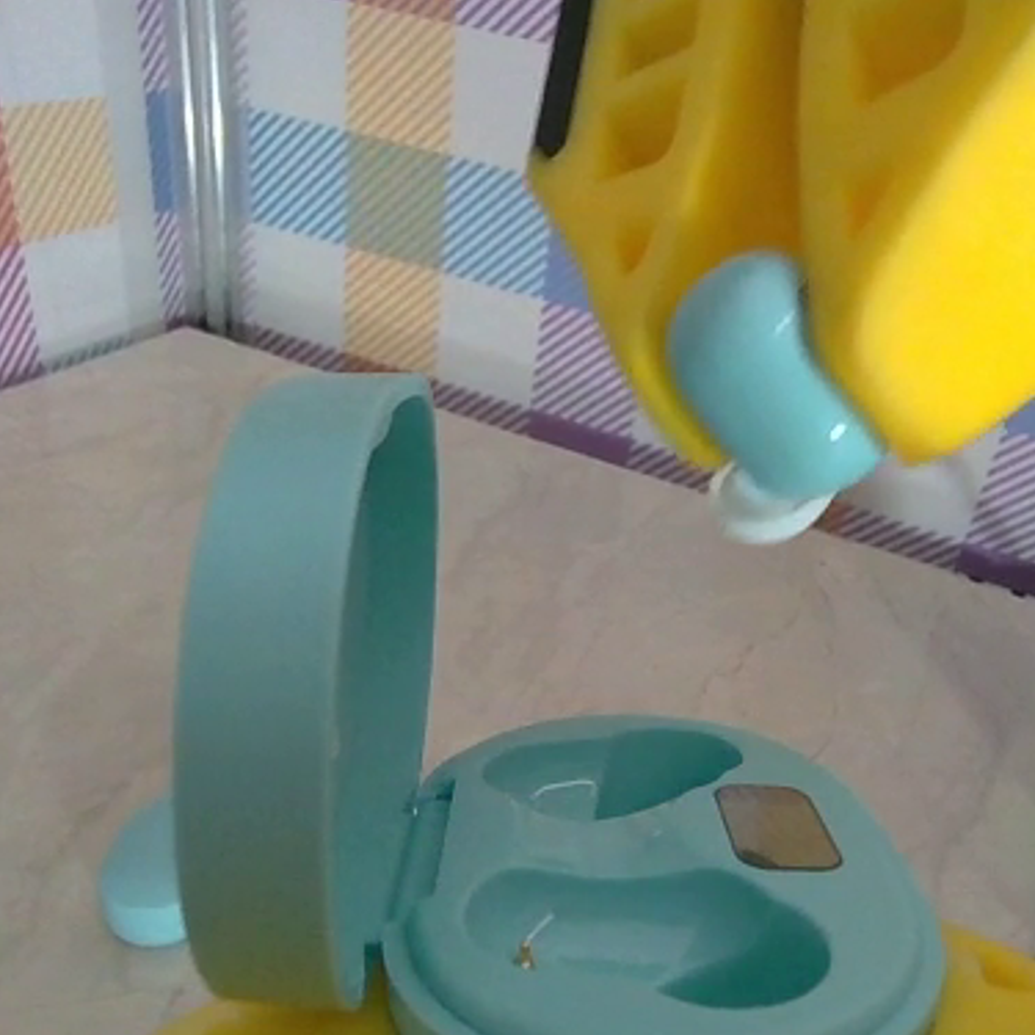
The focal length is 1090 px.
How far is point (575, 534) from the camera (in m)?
0.677
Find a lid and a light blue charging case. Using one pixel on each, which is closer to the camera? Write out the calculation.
Lid: pixel (310, 600), depth ≈ 5.3 cm
Light blue charging case: pixel (655, 948), depth ≈ 7.7 cm
Compare the depths: 5.3 < 7.7
Answer: lid
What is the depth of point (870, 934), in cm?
7.1
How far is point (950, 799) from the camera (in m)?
0.518
